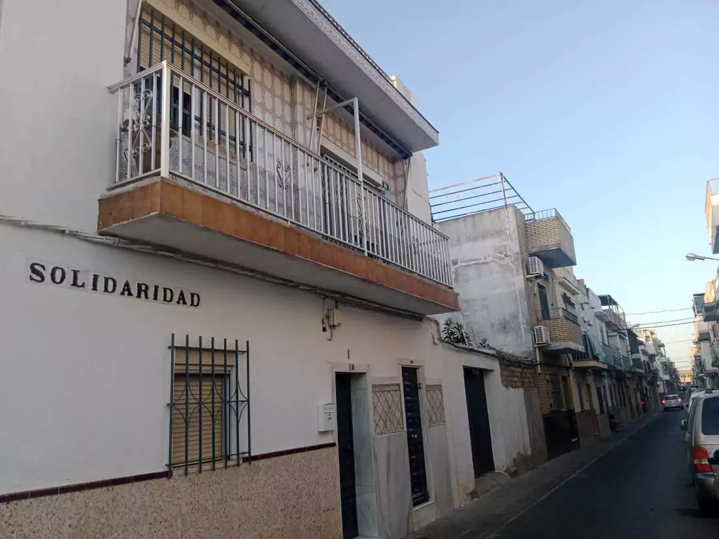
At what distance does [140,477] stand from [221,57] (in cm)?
474

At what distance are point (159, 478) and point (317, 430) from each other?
2330 millimetres

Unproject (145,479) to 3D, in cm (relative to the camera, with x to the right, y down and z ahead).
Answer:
(-170, 166, 431)

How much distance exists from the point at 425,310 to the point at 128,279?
18.6 ft

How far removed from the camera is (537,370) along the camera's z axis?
16.5 m

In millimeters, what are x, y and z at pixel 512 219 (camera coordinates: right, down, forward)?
(5095, -1651, 18078)

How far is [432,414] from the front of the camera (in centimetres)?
926

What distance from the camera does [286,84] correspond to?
7750mm

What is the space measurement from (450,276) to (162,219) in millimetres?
6361

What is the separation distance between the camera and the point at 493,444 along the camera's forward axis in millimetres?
12242

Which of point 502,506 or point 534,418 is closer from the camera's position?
point 502,506

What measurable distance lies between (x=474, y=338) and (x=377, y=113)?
34.7 feet

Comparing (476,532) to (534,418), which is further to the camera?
(534,418)

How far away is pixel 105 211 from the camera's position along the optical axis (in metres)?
4.34

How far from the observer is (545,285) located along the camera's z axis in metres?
20.0

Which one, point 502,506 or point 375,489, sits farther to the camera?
point 502,506

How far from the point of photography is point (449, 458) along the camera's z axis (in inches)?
375

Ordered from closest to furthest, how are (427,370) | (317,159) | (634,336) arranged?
(317,159)
(427,370)
(634,336)

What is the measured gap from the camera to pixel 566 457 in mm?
16531

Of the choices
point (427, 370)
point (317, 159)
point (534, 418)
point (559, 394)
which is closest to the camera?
point (317, 159)

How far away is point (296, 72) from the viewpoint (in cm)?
771

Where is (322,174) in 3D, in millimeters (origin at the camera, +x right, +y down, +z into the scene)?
(-463, -1188, 6816)

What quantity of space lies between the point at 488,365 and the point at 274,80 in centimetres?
794
